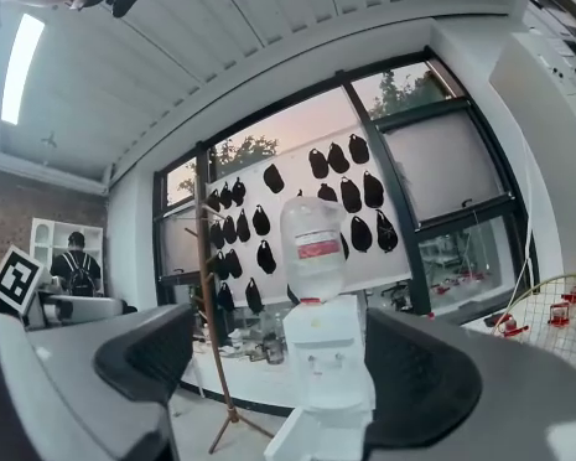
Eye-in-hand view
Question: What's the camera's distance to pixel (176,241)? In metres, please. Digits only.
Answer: 2.00

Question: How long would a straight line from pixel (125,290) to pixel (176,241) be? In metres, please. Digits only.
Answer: 1.05

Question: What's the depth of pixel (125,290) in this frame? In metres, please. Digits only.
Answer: 1.92

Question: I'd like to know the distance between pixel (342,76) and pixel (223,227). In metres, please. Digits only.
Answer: 1.91

